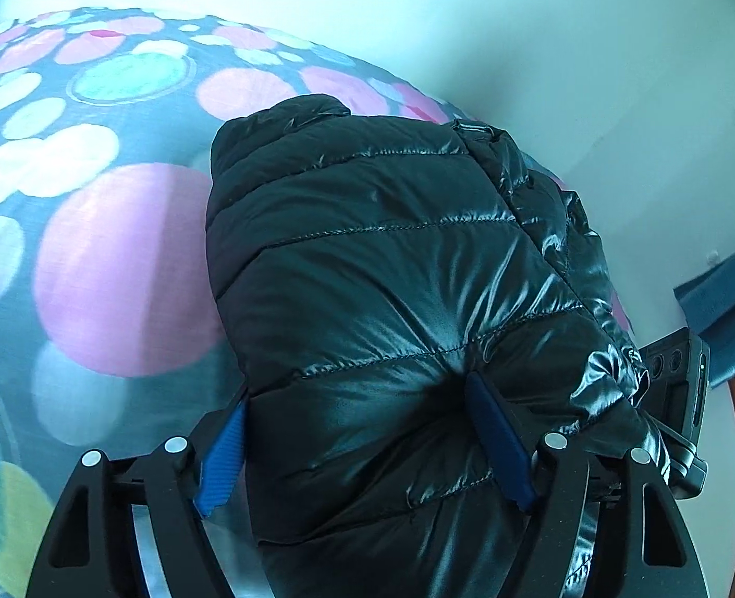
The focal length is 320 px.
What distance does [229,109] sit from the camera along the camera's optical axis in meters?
0.280

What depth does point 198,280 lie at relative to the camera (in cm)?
18.2

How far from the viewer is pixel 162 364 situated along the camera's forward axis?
0.146 m

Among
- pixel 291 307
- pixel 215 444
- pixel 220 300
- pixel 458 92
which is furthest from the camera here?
pixel 458 92

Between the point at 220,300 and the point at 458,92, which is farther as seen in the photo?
the point at 458,92

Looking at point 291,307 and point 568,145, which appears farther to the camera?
point 568,145

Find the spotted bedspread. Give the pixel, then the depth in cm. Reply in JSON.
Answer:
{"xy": [106, 252], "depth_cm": 15.4}

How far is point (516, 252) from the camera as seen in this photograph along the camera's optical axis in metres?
0.124

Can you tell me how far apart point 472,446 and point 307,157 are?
0.135m

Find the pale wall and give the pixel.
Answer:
(523,38)

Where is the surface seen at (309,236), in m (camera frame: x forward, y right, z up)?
(0.116, -0.021, 0.023)

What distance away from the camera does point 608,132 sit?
736mm

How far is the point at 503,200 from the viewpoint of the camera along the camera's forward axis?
5.35 inches

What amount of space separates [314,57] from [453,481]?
0.614 m

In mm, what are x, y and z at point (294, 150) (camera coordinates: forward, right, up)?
(138, -35, 70)

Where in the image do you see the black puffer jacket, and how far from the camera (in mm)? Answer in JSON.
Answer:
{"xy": [398, 294], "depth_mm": 111}

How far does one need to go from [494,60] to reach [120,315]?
2.781 ft

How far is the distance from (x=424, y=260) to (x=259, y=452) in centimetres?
9.0

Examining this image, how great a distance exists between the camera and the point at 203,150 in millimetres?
237

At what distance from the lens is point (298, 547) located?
0.076 meters
